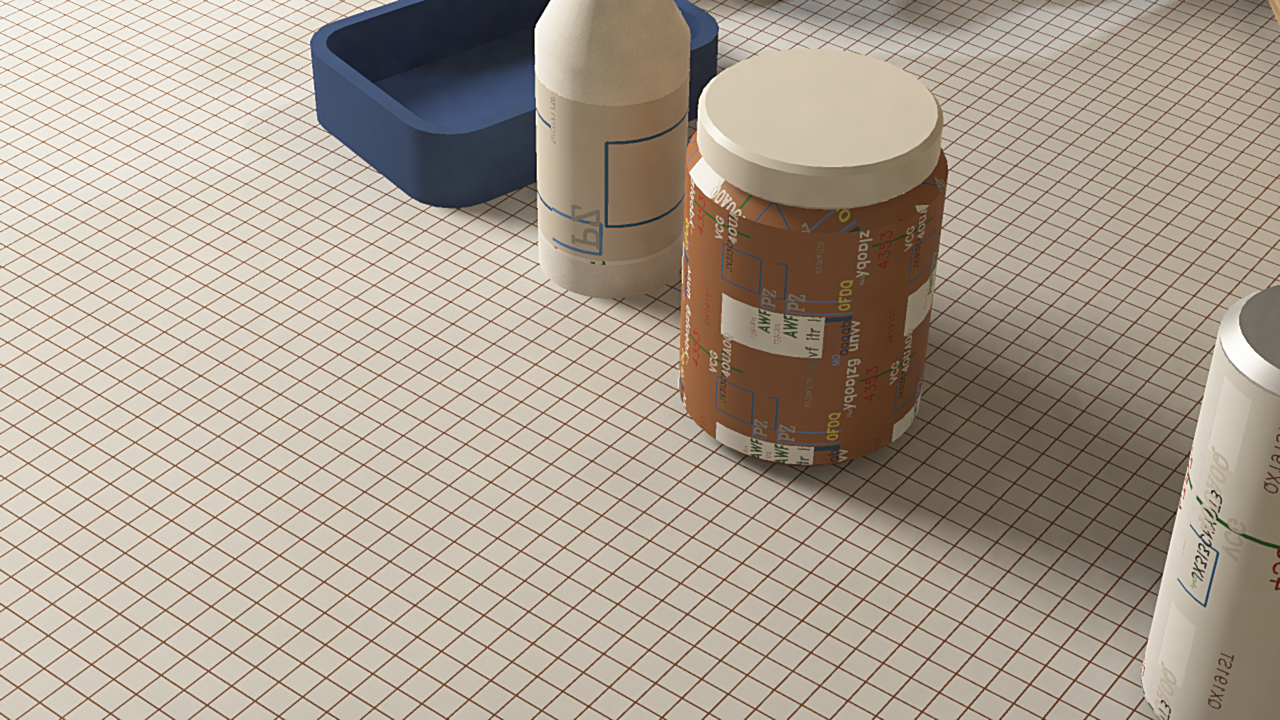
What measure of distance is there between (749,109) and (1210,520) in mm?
192

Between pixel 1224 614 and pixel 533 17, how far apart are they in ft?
1.539

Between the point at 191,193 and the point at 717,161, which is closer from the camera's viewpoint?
the point at 717,161

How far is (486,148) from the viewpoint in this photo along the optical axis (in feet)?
2.622

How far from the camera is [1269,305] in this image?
21.07 inches

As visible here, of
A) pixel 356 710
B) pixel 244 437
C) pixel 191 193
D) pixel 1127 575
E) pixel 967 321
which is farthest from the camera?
pixel 191 193

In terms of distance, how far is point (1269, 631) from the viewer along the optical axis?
21.79 inches

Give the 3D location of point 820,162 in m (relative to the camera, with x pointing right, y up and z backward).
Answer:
(0.054, 0.059, -0.620)

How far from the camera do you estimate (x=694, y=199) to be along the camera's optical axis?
0.650 metres

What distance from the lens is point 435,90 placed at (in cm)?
87.6

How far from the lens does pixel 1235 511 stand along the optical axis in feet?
1.766

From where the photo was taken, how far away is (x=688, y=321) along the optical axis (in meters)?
0.681

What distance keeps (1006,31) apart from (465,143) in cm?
27.6

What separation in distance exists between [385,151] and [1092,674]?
1.165ft

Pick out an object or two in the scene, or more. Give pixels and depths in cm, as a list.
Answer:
- jar (810, 255): 63.1 cm

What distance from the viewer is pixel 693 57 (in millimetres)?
847

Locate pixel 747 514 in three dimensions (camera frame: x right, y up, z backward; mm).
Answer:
(35, -50, -670)

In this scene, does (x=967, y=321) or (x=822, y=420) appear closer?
(x=822, y=420)
